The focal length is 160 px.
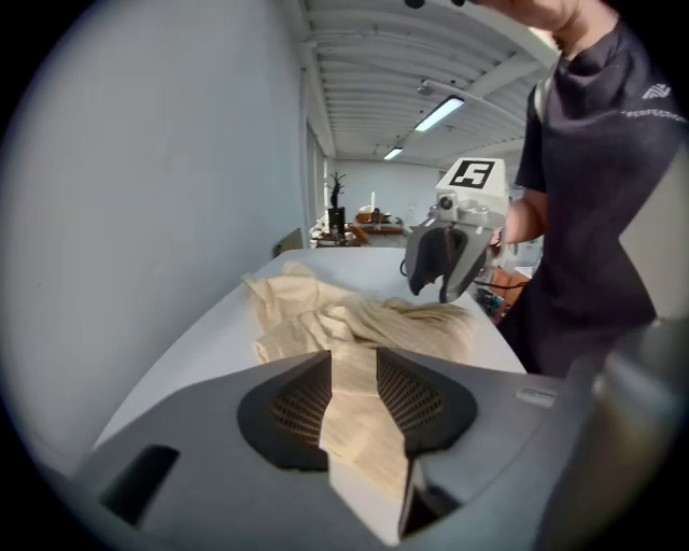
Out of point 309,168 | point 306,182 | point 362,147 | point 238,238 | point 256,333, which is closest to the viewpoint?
point 256,333

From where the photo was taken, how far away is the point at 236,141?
0.45m

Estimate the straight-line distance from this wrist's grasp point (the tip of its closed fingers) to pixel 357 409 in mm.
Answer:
94

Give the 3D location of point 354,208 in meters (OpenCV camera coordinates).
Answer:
(0.194, -2.141, 5.118)

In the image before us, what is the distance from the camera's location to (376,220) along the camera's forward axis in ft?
17.03

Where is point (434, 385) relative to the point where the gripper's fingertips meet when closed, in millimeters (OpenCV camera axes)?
(32, -1, -48)

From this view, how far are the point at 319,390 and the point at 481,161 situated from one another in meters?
0.31

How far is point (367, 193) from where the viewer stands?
492.9 centimetres

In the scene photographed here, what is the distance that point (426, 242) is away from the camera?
0.636 feet

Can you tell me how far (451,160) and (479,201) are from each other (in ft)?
18.38

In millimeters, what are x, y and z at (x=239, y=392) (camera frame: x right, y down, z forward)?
(-46, 50, 51)

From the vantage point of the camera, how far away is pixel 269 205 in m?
0.81

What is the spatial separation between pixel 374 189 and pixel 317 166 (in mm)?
2372

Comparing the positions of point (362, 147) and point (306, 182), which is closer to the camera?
point (306, 182)

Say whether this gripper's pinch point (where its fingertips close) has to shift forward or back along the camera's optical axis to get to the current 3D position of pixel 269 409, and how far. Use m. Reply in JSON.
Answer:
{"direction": "back", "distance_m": 0.062}

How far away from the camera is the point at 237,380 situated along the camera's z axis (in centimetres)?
6.0

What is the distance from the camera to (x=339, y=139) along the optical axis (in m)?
3.39

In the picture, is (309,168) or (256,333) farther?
(309,168)

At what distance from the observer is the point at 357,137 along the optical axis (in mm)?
3281

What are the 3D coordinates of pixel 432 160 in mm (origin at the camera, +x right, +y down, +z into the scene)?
(2585, -3493, 4122)

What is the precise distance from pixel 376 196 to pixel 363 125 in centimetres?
241.5

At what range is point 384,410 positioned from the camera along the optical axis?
0.458ft

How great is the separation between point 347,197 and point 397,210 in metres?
1.73

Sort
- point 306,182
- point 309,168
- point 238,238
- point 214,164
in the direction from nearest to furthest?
point 214,164
point 238,238
point 306,182
point 309,168

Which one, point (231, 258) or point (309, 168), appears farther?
point (309, 168)

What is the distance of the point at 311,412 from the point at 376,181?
18.566ft

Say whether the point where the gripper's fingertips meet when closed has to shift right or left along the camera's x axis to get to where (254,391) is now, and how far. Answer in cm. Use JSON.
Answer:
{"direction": "left", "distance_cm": 4.8}
